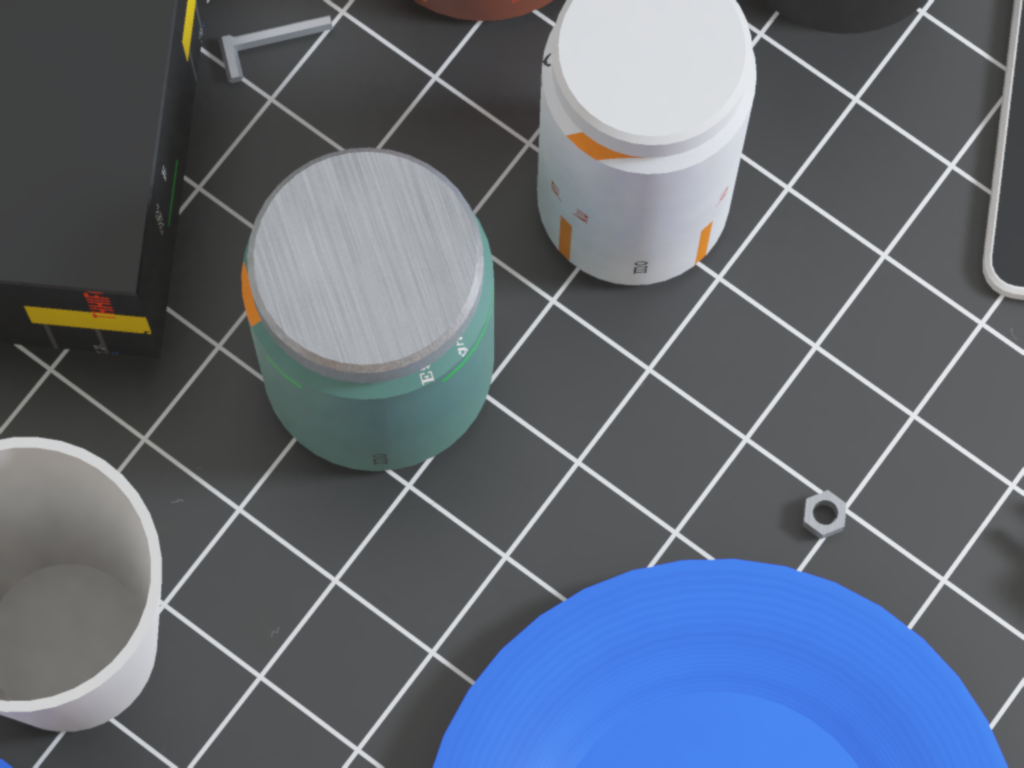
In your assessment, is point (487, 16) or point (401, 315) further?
point (487, 16)

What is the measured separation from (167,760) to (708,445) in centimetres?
20.0

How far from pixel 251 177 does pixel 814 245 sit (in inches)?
7.34

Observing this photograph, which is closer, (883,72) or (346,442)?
(346,442)

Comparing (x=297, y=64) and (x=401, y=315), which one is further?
(x=297, y=64)

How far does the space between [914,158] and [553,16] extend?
5.09 inches

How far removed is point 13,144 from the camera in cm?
100.9

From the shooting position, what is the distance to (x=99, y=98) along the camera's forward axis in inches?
39.88

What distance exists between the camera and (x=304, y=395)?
98.0 cm

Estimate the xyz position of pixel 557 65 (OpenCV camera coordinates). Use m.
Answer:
(0.013, -0.092, 0.948)

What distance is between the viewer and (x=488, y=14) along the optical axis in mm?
1084

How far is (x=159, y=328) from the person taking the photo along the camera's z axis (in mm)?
1054

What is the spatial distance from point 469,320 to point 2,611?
0.191m

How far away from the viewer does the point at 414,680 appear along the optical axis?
1037 millimetres

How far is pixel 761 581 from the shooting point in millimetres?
1031

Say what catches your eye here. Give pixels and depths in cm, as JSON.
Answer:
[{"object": "nut", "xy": [830, 502], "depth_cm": 104.7}]

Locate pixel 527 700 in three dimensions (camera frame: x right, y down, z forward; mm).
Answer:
(5, 99, 1023)

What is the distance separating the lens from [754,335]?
1.067m
